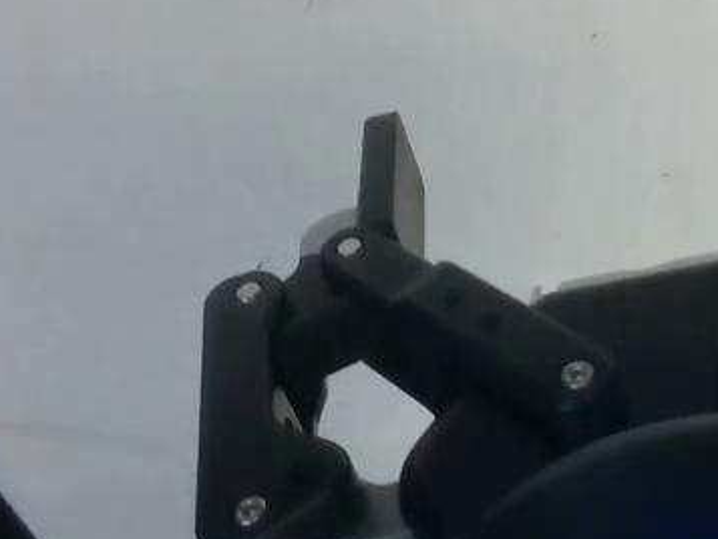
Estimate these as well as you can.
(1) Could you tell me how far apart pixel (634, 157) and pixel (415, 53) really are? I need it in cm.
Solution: 13.1 centimeters
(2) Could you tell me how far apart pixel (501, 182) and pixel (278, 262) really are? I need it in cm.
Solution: 13.4 centimeters
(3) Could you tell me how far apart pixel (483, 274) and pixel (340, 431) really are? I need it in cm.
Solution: 16.2 centimeters
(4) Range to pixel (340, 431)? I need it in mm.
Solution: 781 millimeters
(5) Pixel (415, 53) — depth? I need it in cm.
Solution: 58.5 centimeters
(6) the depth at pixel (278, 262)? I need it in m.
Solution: 0.682 meters
